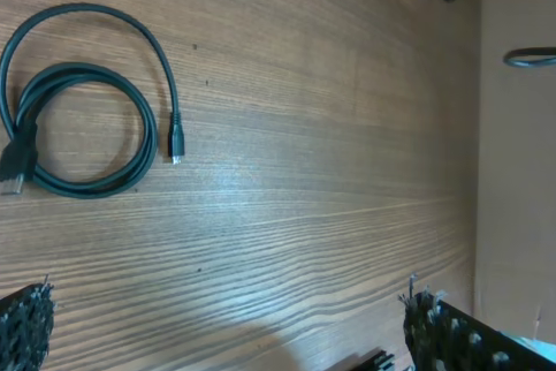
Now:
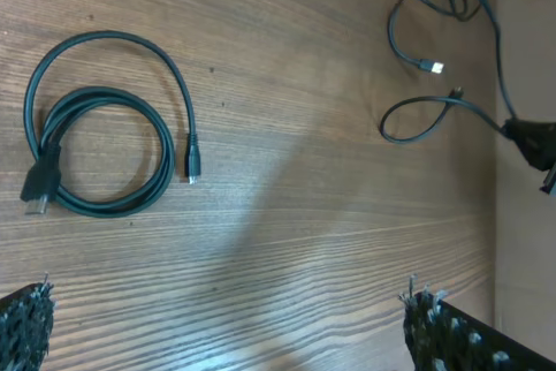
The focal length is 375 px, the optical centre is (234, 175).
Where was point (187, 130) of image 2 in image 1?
[170, 109]
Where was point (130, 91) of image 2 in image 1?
[110, 68]
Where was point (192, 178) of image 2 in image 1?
[176, 158]
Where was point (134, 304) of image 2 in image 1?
[118, 286]
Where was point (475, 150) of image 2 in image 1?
[459, 131]
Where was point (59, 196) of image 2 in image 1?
[36, 176]
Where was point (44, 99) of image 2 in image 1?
[18, 75]
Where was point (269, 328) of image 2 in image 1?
[255, 308]
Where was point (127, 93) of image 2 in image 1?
[106, 70]
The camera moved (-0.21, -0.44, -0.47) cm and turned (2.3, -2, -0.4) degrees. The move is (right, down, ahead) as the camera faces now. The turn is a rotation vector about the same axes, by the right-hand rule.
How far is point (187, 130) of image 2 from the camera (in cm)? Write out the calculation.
Match in image 1: (170, 109)
Lens distortion: small
Corrected for the turn = (170, 109) rotated by (-2.3, 2, 0.4) degrees = (184, 124)
Disparity in y = 124 - 130 = -6 px, too small to triangulate
Depth: about 33.7 cm
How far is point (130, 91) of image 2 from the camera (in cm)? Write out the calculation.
Match in image 1: (110, 68)
Lens distortion: small
Corrected for the turn = (110, 68) rotated by (-2.3, 2, 0.4) degrees = (126, 84)
Disparity in y = 84 - 91 = -7 px, too small to triangulate
Depth: about 30.6 cm
